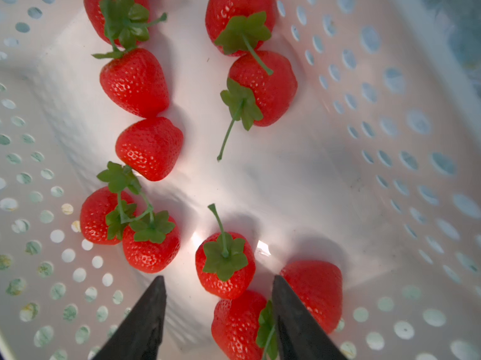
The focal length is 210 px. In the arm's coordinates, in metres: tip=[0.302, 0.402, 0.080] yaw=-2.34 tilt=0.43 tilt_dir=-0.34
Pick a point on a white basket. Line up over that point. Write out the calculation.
White basket: pixel (305, 186)
Spot straight below the gripper: (223, 251)
Offset right in the picture: about 0.054 m
Offset up in the picture: about 0.035 m
Picture right, in the arm's axes = (cos(yaw), sin(yaw)) = (cos(-2.34), sin(-2.34)) = (-0.696, -0.718)
Picture up, in the arm's axes = (-sin(yaw), cos(yaw)) = (0.718, -0.696)
Move = offset right * picture right + offset up * picture up = 0.054 * (-0.696, -0.718) + 0.035 * (0.718, -0.696) = (-0.012, -0.063) m
Target = tip + move = (0.302, 0.402) + (-0.012, -0.063) = (0.290, 0.339) m
Distance to move = sqrt((-0.012)^2 + (-0.063)^2) = 0.064 m
Lined up before the move (within 0.02 m)? 0.064 >= 0.02, so no
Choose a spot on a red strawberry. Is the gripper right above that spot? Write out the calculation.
Red strawberry: pixel (149, 142)
Spot straight below the gripper: (223, 251)
Offset right in the picture: about -0.048 m
Offset up in the picture: about 0.063 m
Picture right, in the arm's axes = (cos(yaw), sin(yaw)) = (cos(-2.34), sin(-2.34)) = (-0.696, -0.718)
Picture up, in the arm's axes = (-sin(yaw), cos(yaw)) = (0.718, -0.696)
Move = offset right * picture right + offset up * picture up = -0.048 * (-0.696, -0.718) + 0.063 * (0.718, -0.696) = (0.079, -0.009) m
Target = tip + move = (0.302, 0.402) + (0.079, -0.009) = (0.381, 0.393) m
Distance to move = sqrt(0.079^2 + (-0.009)^2) = 0.080 m
Lined up (within 0.02 m)? 0.080 >= 0.02, so no
